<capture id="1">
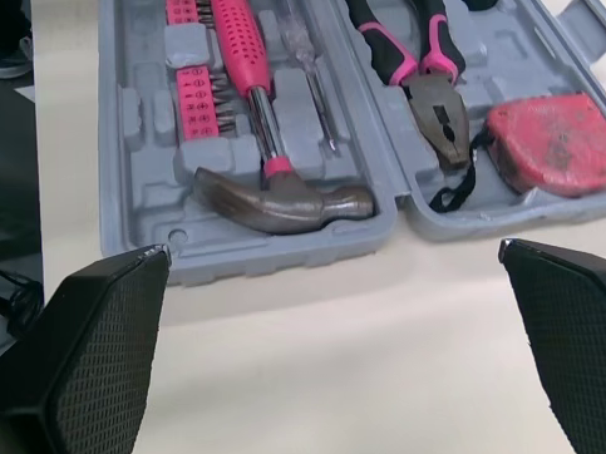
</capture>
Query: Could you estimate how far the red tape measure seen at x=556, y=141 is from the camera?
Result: 0.231 m.
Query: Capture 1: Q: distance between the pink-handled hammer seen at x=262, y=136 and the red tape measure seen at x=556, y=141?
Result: 0.136 m.
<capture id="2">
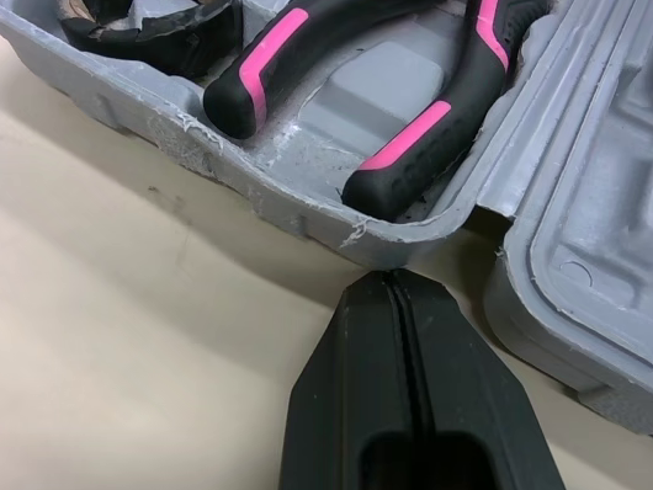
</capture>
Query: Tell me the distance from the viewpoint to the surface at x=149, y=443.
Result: 0.082 m.
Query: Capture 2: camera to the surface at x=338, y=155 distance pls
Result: 0.111 m.
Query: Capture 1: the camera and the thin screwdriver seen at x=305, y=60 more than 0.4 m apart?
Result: Nope.
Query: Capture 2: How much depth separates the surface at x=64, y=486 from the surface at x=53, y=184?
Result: 0.029 m.
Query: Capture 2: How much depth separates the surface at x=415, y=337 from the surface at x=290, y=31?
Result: 0.033 m.
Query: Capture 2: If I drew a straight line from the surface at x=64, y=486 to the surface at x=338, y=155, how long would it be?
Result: 0.080 m.
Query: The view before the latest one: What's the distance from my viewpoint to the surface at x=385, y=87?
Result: 0.252 m.
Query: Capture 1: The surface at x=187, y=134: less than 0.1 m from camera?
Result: Nope.
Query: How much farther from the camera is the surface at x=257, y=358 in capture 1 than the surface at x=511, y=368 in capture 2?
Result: 0.098 m.
